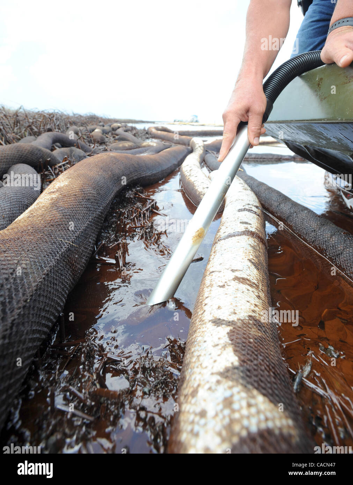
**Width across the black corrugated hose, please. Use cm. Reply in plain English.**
Looks like 4.6 cm.

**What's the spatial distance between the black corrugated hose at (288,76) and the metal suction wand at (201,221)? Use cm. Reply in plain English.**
roughly 44.2 cm

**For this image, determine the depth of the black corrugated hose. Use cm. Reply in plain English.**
Its depth is about 73.2 cm.

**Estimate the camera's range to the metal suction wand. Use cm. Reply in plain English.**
The depth is 62.3 cm.

